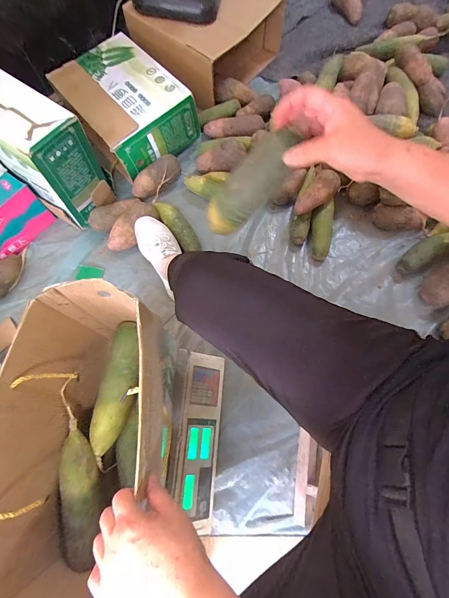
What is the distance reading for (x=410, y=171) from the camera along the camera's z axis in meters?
0.326

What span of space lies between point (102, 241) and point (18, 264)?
210 mm

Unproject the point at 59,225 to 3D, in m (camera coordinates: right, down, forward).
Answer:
(-0.464, -0.207, 0.862)

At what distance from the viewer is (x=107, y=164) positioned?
914 mm

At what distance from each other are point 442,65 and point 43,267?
56.06 inches

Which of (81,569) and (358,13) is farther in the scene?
(358,13)

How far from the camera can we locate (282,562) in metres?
0.369

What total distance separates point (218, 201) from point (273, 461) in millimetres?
539

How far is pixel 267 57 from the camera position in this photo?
1114 millimetres

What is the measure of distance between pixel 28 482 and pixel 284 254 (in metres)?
0.687

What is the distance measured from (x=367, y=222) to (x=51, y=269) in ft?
2.813

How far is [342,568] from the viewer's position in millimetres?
306

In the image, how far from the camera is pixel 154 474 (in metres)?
0.355

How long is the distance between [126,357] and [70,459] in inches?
6.64

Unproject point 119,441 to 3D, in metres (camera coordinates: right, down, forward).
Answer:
(-0.172, 0.234, 0.503)

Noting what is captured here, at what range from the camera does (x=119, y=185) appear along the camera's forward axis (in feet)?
3.100

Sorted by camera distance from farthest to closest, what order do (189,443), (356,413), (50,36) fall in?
(50,36) → (189,443) → (356,413)

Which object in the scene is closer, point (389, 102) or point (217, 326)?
point (217, 326)

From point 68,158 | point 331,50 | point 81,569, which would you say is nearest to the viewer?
point 81,569

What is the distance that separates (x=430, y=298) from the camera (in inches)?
29.43

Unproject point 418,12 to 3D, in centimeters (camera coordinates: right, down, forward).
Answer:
(67.9, -100.1, 106.9)

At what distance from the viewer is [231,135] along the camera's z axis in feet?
3.076

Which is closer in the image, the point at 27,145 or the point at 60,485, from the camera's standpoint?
the point at 60,485
